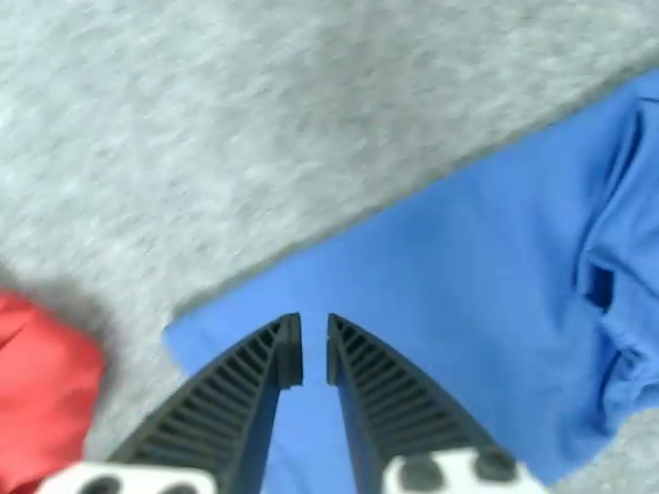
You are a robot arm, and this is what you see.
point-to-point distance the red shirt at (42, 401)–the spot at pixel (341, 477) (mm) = 144
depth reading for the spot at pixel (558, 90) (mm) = 211
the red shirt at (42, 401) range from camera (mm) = 199
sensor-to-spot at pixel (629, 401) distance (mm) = 217
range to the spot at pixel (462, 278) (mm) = 223
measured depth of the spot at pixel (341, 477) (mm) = 239
